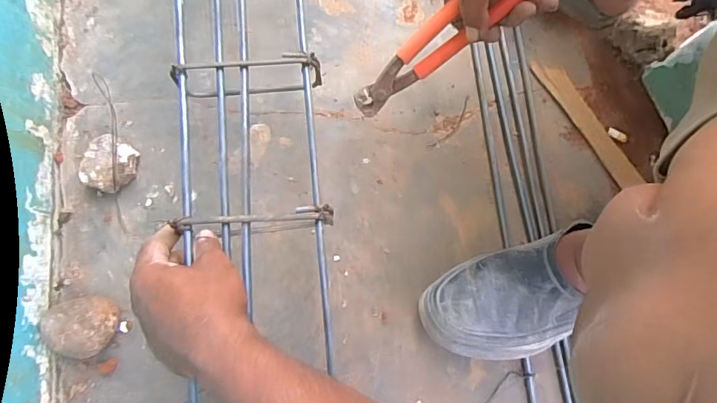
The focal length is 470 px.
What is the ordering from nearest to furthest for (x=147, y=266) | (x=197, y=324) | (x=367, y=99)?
1. (x=197, y=324)
2. (x=147, y=266)
3. (x=367, y=99)

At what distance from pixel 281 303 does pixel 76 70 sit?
1.289ft

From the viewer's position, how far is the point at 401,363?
55.1 cm

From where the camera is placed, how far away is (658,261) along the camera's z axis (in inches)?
6.60

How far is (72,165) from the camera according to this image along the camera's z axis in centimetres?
57.7

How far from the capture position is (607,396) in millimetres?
153

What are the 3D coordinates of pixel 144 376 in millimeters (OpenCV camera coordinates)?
(-248, 202, 547)

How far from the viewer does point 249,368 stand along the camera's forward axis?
316 mm

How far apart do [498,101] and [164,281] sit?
0.45 meters

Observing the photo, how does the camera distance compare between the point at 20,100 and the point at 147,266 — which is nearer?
the point at 147,266

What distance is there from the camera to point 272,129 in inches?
23.50

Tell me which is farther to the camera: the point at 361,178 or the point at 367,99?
the point at 361,178

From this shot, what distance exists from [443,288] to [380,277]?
80 mm

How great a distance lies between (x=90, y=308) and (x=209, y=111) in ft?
0.87

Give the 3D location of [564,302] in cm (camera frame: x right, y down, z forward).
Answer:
(21.9, 10.7, 50.3)

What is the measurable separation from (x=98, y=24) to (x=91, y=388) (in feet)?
1.47

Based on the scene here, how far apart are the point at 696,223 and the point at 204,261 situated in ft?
1.09

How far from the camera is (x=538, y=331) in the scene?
51.6 cm

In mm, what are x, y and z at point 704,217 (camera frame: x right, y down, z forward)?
(116, 5, 158)

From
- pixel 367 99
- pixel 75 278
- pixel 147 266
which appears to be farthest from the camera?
pixel 75 278

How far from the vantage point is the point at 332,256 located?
0.57 meters

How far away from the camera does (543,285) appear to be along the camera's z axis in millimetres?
503

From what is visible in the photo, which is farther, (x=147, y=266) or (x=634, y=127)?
(x=634, y=127)
